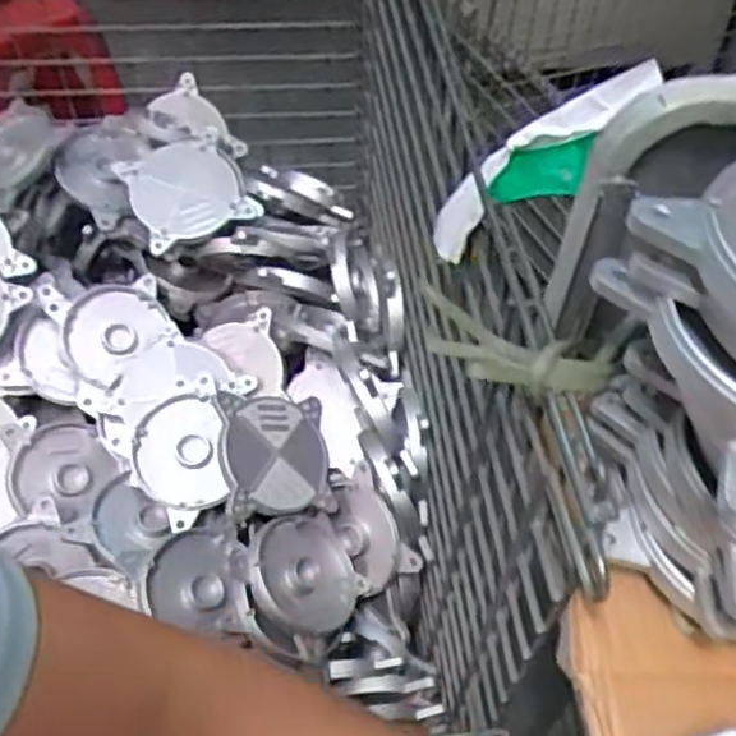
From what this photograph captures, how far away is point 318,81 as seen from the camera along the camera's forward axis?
1.222 meters

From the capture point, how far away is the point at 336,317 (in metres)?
1.075

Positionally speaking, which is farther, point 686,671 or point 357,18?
point 357,18

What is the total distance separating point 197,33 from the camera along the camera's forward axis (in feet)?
3.636

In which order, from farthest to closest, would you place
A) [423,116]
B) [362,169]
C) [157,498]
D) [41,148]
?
[362,169]
[41,148]
[157,498]
[423,116]

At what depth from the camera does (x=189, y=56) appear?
3.759 ft

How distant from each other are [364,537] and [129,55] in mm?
735

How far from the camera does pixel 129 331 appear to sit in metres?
1.050

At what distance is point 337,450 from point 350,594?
0.198 metres

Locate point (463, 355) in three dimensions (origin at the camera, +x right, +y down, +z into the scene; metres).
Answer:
(0.055, -0.007, 0.467)

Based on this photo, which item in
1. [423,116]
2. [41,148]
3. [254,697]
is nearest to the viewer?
[254,697]

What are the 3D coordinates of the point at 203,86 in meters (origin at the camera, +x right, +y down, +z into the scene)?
(-0.243, -0.418, 1.214)

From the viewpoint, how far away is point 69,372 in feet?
3.365

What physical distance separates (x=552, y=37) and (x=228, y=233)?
44.37 inches

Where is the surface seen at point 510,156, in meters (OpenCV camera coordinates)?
(0.103, -0.153, 0.588)

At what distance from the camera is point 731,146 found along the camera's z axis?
425 mm

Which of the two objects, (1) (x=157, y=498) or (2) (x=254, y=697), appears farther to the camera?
(1) (x=157, y=498)

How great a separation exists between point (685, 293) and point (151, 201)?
82.0cm

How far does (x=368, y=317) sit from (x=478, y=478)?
1.491ft

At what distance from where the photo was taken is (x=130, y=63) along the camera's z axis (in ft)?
3.782

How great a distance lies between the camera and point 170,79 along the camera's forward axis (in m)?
1.190

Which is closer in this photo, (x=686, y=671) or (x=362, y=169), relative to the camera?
(x=686, y=671)

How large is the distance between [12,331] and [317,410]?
39.0 cm
